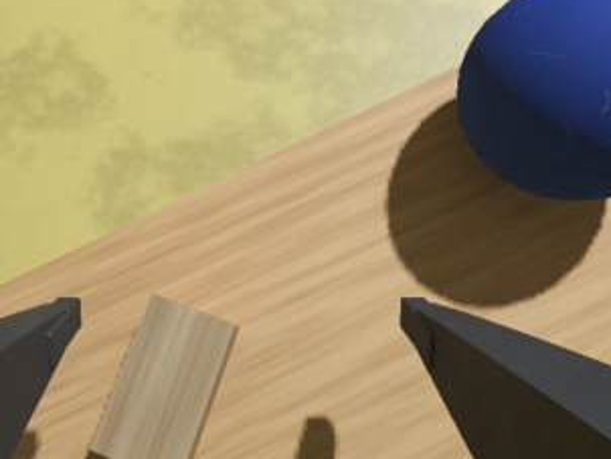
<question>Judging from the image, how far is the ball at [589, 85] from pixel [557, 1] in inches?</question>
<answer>1.0 inches</answer>
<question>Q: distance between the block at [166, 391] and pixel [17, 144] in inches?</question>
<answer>4.5 inches</answer>
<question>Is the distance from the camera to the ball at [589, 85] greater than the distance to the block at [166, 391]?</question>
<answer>No</answer>
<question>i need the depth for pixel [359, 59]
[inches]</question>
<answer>8.9 inches</answer>
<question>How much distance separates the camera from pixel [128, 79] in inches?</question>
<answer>8.8 inches</answer>
